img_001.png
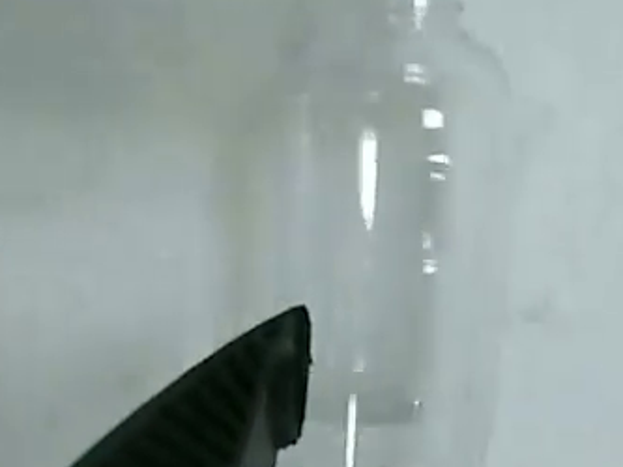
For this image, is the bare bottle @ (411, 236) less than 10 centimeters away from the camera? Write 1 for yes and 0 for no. 0
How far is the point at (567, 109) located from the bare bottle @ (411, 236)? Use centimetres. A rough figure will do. 4
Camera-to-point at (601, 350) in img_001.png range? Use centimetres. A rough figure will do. 18
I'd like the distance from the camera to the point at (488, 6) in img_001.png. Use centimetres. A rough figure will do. 16
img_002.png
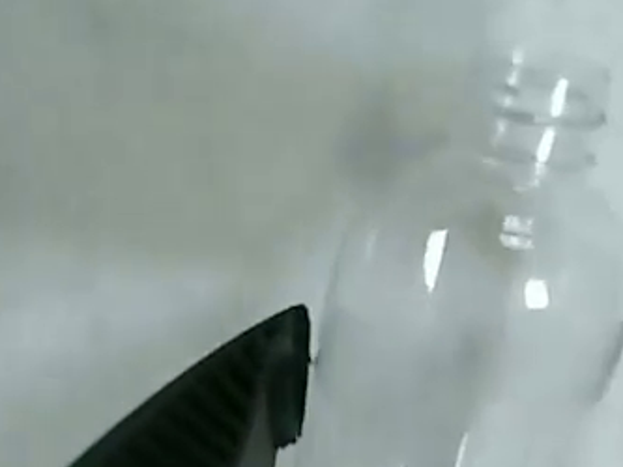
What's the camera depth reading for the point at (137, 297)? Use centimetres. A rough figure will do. 14
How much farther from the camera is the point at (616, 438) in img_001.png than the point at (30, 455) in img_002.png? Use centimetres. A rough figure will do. 4
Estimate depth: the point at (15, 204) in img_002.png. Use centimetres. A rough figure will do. 13
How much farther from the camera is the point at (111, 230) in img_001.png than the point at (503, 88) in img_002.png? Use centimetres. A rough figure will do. 5
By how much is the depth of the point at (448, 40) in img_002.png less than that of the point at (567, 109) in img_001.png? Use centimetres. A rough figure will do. 4
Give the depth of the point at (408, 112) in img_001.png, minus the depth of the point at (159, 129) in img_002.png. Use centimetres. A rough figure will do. 4
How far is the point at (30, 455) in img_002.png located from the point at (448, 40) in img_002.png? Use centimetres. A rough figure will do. 10
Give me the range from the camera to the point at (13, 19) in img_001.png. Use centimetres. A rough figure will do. 16
